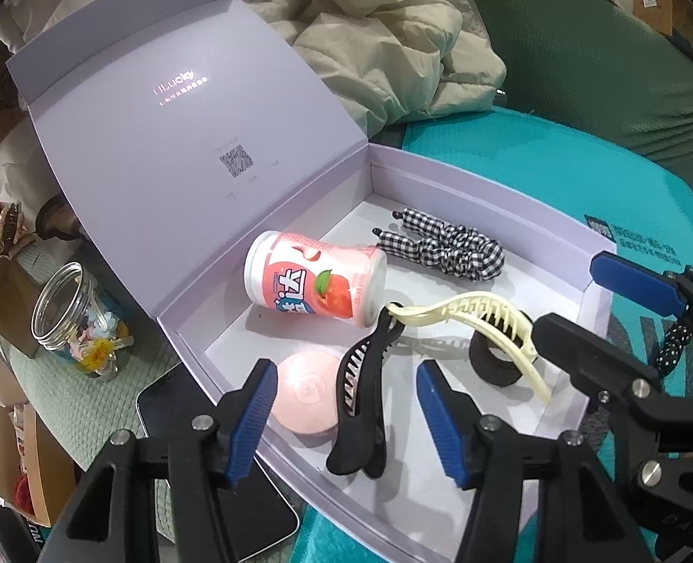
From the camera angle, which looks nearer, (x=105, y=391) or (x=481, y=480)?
(x=481, y=480)

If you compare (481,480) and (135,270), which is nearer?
(481,480)

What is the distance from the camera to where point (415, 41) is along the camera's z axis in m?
0.27

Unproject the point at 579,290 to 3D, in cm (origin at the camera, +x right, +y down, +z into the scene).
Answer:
(18.7, 0.7, 18.5)

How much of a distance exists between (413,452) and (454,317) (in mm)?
81

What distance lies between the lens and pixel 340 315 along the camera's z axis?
17.2 centimetres

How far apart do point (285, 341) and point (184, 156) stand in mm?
147

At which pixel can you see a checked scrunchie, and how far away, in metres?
(446, 250), 0.203 metres

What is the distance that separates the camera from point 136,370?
0.20 metres

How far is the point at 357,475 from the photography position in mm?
142

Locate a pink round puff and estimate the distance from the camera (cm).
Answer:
[304, 397], 15.2 cm

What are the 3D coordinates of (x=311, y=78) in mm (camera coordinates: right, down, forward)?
(-31, -178, 216)

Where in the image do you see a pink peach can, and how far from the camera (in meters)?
[316,282], 0.171 meters

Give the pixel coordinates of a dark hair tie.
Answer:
(493, 366)

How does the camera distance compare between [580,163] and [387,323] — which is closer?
[387,323]

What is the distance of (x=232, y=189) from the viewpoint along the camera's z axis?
0.609 feet

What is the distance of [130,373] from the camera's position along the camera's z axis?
19.5 centimetres

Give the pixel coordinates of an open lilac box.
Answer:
(459,175)

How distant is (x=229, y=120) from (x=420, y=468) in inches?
10.24

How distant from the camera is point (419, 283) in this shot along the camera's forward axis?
0.21 metres

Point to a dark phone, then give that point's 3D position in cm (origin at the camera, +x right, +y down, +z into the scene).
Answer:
(260,521), at (-5.1, 14.0, 12.7)

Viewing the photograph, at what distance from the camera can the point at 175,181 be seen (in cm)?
16.6

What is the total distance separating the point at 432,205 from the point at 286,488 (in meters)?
0.24
